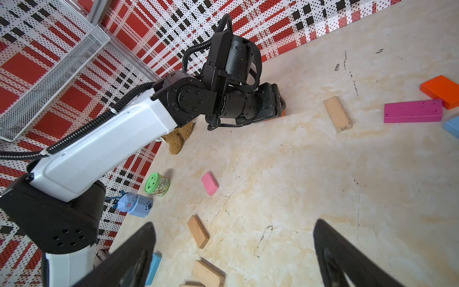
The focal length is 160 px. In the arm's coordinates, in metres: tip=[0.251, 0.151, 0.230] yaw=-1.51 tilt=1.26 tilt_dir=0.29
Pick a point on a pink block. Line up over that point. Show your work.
Pink block: pixel (421, 111)
Spot straight below the gripper: (319, 269)
Error right in the picture: about 0.207 m
Error up in the picture: about 0.167 m
Picture right, in the arm's axes = (cos(yaw), sin(yaw)) = (cos(-1.51), sin(-1.51)) = (0.061, -0.998)
Picture up, in the arm's axes = (-sin(yaw), cos(yaw)) = (0.998, 0.061)
Move = error right * picture right + error up * picture up = 0.207 * (0.061, -0.998) + 0.167 * (0.998, 0.061) = (0.179, -0.196) m
New position = tip + move = (0.251, 0.151) + (0.179, -0.196) = (0.430, -0.045) m
Length of the move = sqrt(0.179^2 + (-0.196)^2) = 0.265 m
Lined up before the move (within 0.02 m)? 0.265 >= 0.02, so no
